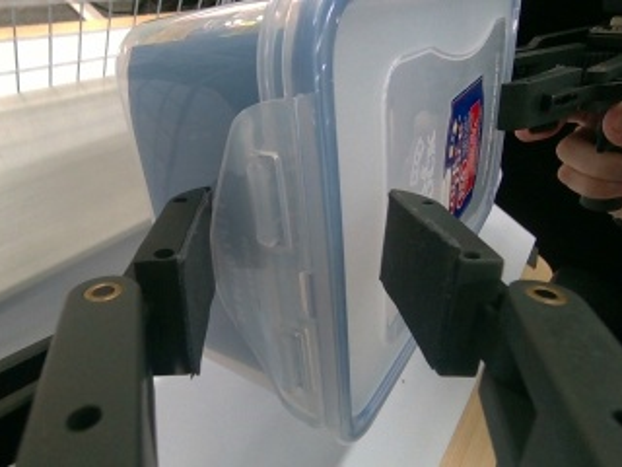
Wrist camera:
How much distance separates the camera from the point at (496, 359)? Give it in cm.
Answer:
8.0 cm
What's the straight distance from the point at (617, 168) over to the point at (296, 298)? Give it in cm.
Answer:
24.0 cm
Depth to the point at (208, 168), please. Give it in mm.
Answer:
128 mm
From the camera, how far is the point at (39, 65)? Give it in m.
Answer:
0.345 m
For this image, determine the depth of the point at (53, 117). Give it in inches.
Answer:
12.0 in
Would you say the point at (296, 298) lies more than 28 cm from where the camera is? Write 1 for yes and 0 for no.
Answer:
0
